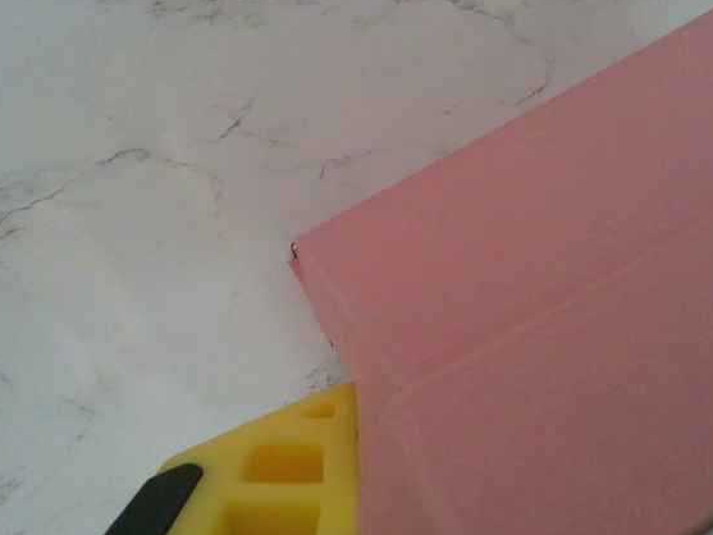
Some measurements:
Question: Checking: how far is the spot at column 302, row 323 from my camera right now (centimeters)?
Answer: 20.1 cm

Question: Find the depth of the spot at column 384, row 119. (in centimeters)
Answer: 20.7 cm

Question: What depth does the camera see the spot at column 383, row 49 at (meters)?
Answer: 0.207 m

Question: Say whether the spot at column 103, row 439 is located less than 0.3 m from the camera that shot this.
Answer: yes

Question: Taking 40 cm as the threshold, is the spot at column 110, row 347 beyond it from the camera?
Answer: no

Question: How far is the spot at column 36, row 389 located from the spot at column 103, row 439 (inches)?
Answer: 1.2 in

